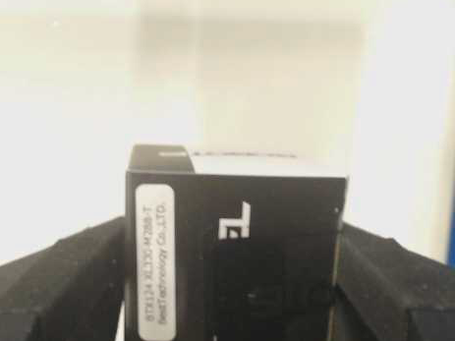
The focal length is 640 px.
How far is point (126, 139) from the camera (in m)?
0.244
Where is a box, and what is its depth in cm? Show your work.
Pixel: (233, 232)
Opposite edges: (126, 280), (332, 284)
Size in the image = sqrt((332 - 126)^2 + (284 - 280)^2) = 206 px
Real size: about 4.4 cm
Depth = focal length * real size / size in the image = 640 * 4.4 / 206 = 13.7 cm
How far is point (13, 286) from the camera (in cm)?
10.4
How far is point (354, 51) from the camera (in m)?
0.243
